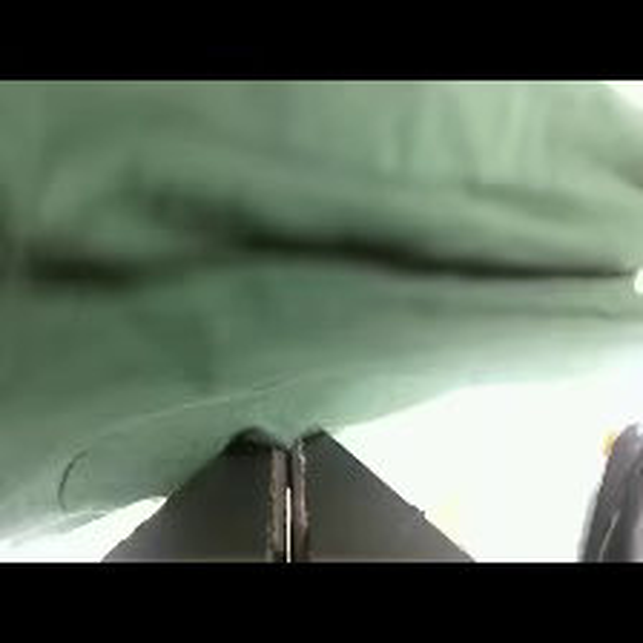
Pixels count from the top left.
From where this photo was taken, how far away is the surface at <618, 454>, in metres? 0.707 m
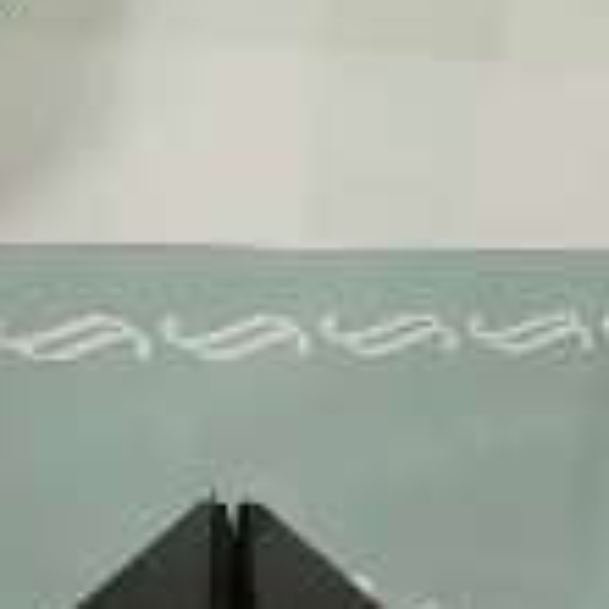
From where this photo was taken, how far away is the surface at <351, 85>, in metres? 0.268 m
